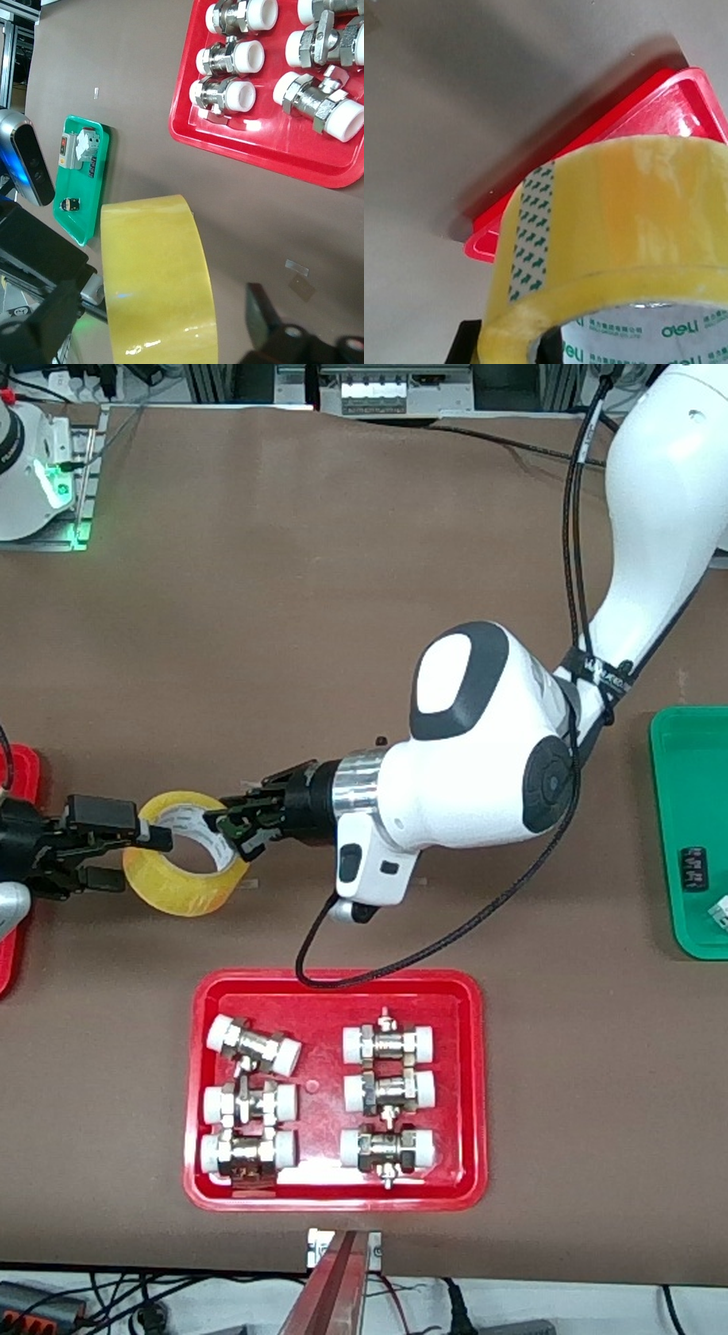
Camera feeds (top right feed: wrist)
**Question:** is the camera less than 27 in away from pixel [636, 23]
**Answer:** yes

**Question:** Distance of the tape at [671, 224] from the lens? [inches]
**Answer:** Approximately 4.5 in.

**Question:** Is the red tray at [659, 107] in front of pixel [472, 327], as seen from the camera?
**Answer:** no

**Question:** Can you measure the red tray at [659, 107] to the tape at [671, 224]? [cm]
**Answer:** Straight line: 44.4 cm.

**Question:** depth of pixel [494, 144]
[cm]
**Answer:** Estimated at 47.4 cm.

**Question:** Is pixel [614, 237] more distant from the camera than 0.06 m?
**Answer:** yes

